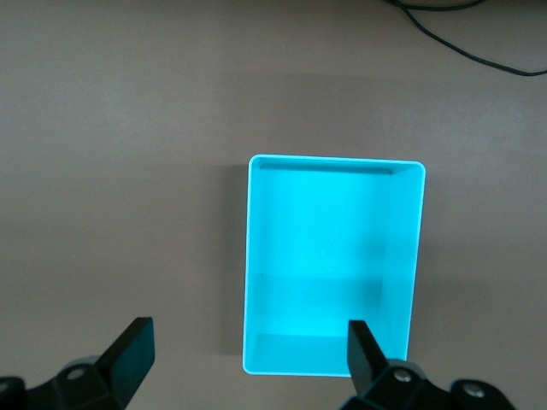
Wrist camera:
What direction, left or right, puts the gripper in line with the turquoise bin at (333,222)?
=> Right.
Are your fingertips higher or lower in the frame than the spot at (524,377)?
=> Higher.
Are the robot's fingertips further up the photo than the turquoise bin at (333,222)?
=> No.
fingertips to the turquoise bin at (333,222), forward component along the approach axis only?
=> 39.6 cm.
